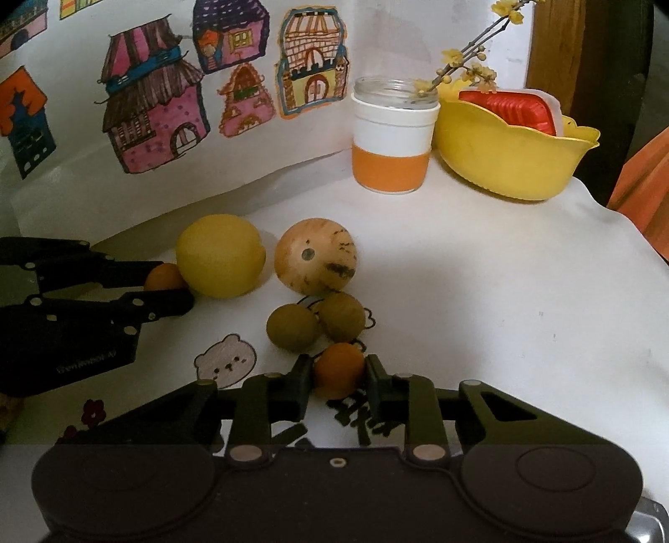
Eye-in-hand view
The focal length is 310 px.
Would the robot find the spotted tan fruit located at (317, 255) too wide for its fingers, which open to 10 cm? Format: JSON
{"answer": false}

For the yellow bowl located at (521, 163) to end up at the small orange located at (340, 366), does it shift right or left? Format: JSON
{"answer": "left"}

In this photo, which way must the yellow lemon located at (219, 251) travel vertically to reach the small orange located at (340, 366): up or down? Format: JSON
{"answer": "down"}

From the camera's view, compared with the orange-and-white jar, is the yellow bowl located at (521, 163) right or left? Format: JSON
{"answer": "right"}

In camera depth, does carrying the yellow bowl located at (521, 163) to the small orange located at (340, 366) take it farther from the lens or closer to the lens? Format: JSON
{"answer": "closer"}

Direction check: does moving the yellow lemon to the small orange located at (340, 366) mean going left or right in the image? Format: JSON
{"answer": "right"}

